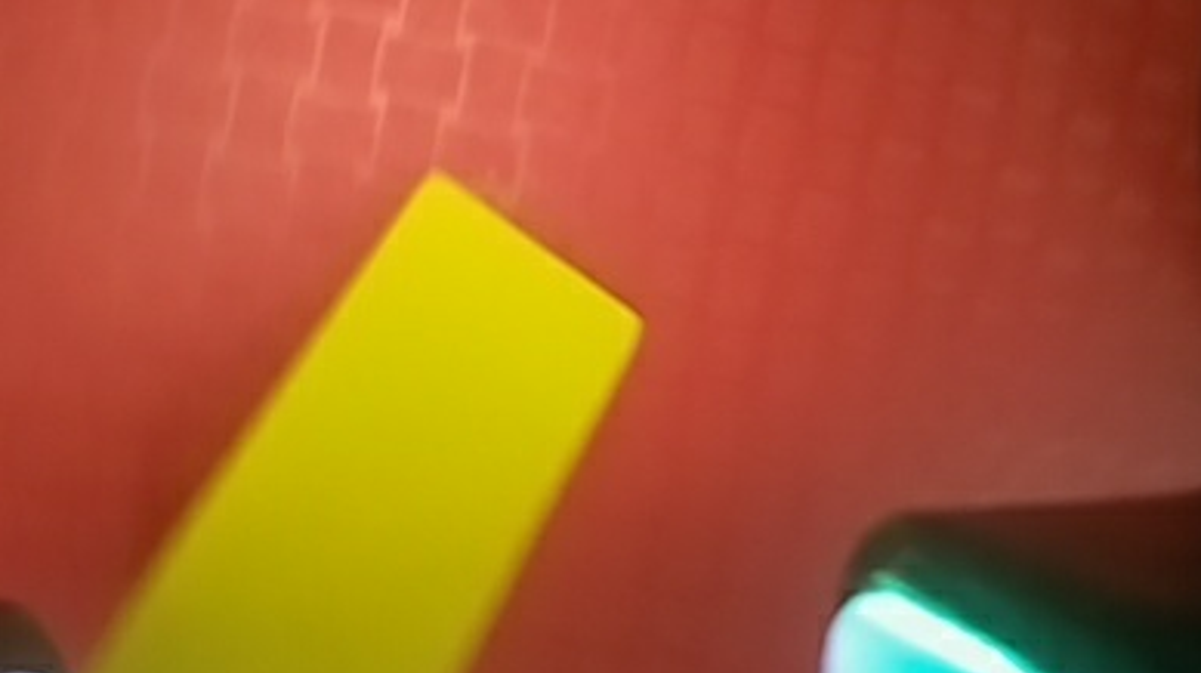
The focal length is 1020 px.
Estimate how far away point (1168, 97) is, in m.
0.12
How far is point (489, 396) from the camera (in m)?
0.11
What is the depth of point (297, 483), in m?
0.10
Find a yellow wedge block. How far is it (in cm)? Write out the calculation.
Position in the image: (285, 662)
Opposite edges: (238, 448), (505, 592)
Size in pixels = sqrt((505 - 238)^2 + (592 - 448)^2) = 303 px
Physical size: about 3.0 cm
Depth = focal length * physical size / size in pixels = 1020 * 3.0 / 303 = 10.1 cm
